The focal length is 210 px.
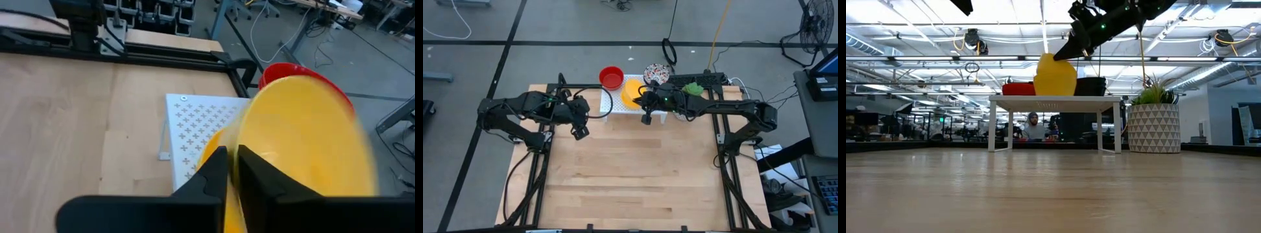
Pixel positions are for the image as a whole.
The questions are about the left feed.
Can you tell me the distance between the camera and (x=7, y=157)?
29.7cm

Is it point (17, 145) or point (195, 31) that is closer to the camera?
point (17, 145)

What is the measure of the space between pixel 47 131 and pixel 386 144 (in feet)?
8.721

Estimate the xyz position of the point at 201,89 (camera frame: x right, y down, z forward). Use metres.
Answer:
(-0.016, -0.070, 0.526)

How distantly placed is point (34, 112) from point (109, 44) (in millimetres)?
230

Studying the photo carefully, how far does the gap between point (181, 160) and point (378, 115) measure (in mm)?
2979

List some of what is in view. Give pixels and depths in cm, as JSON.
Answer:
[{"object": "tilted yellow bowl", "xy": [305, 149], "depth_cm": 16.6}]

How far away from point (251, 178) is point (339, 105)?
0.120 m

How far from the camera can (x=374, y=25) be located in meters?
5.044

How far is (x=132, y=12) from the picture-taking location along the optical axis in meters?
1.960

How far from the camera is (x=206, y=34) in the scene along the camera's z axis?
260.8 cm

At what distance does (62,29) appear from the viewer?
0.533 m

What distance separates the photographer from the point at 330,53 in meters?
3.384

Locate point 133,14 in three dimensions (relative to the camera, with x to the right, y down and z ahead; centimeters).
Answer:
(-70.3, -98.1, 196.8)

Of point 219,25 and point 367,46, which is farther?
point 367,46

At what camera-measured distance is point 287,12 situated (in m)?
4.219

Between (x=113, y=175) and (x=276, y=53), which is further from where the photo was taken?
(x=276, y=53)

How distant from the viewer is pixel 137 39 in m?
0.585
